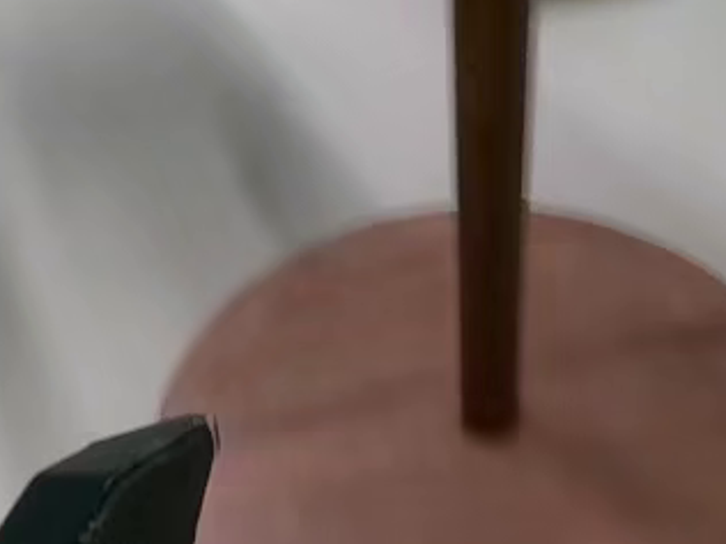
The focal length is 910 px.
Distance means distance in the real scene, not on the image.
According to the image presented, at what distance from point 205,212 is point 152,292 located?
33mm

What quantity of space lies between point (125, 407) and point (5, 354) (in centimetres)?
3.7

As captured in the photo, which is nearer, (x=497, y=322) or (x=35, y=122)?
(x=497, y=322)

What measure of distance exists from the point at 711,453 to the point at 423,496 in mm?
59

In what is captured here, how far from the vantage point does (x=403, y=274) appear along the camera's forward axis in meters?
0.220

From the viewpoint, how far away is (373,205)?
257 mm

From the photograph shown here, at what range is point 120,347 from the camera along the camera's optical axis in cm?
22.3

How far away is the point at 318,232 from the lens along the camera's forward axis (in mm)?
250

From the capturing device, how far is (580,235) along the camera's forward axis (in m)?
0.227

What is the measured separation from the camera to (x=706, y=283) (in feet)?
0.691

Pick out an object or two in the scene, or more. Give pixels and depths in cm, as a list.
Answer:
- pole (490, 106): 13.6 cm

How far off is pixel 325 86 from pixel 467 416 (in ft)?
0.509

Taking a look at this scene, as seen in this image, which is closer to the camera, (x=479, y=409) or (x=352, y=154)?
(x=479, y=409)

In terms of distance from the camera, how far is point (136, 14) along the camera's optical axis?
34.8cm

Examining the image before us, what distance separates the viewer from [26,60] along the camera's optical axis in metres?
0.326

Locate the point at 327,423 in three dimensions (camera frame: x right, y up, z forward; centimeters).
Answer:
(-0.7, -3.2, 18.8)

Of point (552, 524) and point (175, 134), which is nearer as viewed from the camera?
point (552, 524)

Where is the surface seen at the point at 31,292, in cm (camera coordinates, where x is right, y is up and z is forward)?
(-8.5, -0.6, 24.0)
